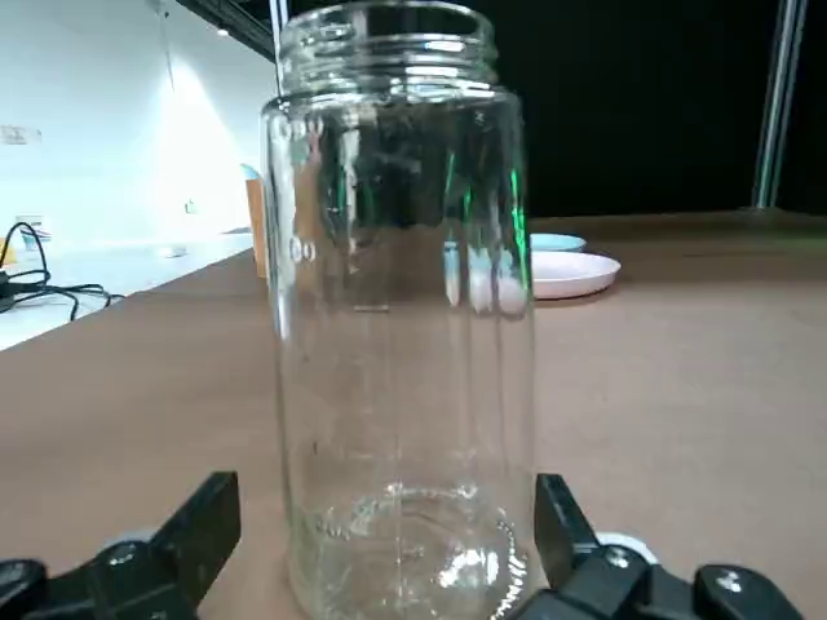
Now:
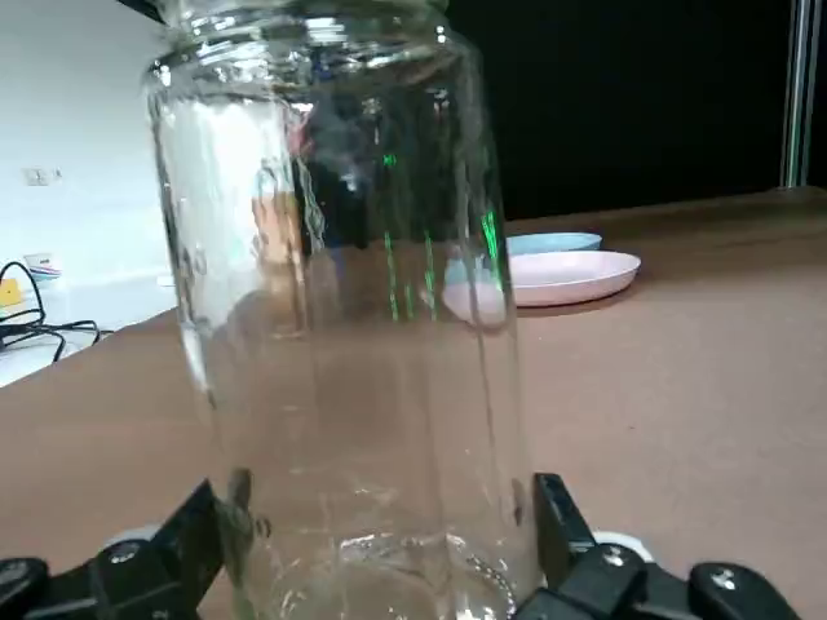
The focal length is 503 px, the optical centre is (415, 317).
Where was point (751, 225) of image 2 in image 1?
[721, 240]
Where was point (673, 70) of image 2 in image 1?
[662, 88]
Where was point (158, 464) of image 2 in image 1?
[201, 409]
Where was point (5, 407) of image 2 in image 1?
[38, 357]
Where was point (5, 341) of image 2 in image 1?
[15, 298]
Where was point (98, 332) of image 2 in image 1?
[109, 296]
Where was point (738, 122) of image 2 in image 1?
[717, 142]
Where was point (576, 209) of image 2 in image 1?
[562, 213]
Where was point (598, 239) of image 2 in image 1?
[584, 243]
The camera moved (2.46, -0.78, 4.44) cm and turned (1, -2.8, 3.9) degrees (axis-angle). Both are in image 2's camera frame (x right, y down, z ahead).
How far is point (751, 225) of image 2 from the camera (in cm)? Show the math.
Same point in image 1: (721, 240)
Lens distortion: small
Corrected for the turn = (721, 240) rotated by (-1, 2.8, -3.9) degrees = (749, 225)
Parallax in x = 749 - 751 = -2 px, too small to triangulate
Depth ~ 72.3 cm
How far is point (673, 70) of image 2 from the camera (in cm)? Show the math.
Same point in image 1: (662, 88)
Lens distortion: small
Corrected for the turn = (662, 88) rotated by (-1, 2.8, -3.9) degrees = (675, 76)
Parallax in y = 76 - 70 = 6 px, too small to triangulate
Depth ~ 109.3 cm
